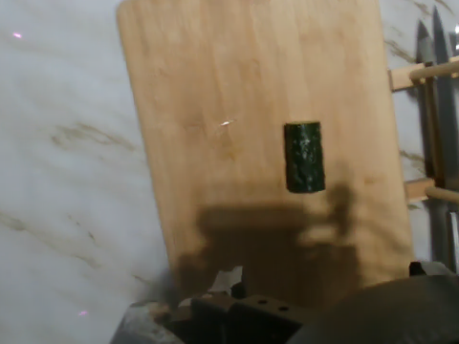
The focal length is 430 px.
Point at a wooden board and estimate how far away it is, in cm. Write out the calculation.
Position in the image: (245, 66)
Endpoints: (150, 164), (395, 129)
Size in the image = √((395 - 150)² + (164 - 129)²) = 247 px
Real size ≈ 23.3 cm
Distance from the camera = focal length × real size / size in the image = 430 × 23.3 / 247 = 40.6 cm
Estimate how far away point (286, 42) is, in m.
0.396
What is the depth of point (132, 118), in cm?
40.6
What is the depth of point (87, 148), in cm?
40.6
